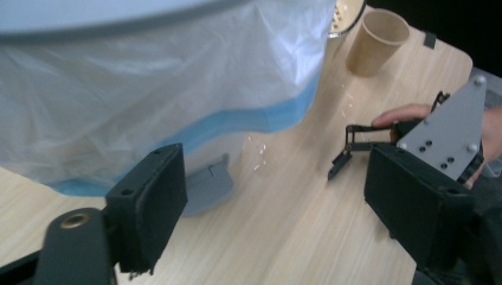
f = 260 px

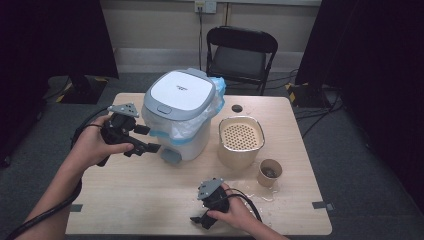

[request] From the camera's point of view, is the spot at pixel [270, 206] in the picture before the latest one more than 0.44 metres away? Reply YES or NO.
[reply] NO
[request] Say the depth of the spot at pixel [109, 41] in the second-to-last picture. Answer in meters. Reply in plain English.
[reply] 0.085 metres.
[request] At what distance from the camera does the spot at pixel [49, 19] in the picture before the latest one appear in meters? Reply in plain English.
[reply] Around 0.076 metres.
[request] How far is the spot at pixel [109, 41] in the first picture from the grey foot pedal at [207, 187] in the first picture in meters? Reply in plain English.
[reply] That's roughly 0.209 metres.
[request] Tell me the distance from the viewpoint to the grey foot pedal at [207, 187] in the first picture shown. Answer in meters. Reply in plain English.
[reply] 0.278 metres, roughly.
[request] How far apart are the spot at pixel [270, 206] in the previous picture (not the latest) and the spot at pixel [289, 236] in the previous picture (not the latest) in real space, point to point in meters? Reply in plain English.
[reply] Around 0.040 metres, point to point.
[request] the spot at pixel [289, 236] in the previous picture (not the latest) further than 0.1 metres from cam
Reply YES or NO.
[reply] YES
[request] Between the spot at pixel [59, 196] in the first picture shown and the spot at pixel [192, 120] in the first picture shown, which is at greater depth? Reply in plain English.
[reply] The spot at pixel [59, 196] in the first picture shown lies farther out.
